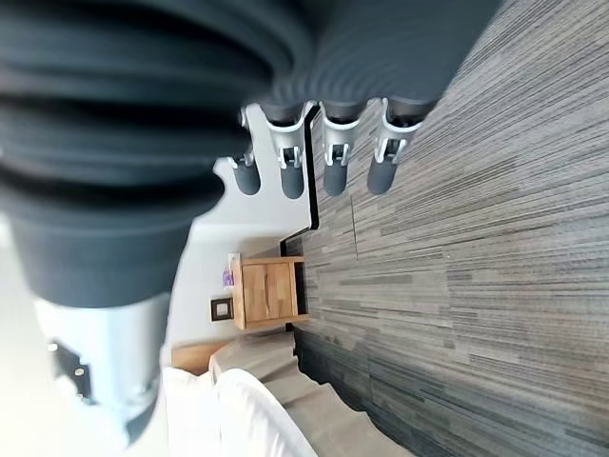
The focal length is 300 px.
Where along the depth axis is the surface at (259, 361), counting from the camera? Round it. 131 cm
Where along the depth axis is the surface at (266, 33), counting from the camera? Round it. 6 cm
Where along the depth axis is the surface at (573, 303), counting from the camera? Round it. 58 cm
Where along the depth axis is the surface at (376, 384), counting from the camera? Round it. 115 cm
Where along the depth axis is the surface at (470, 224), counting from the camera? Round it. 77 cm
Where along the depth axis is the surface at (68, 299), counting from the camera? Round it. 8 cm
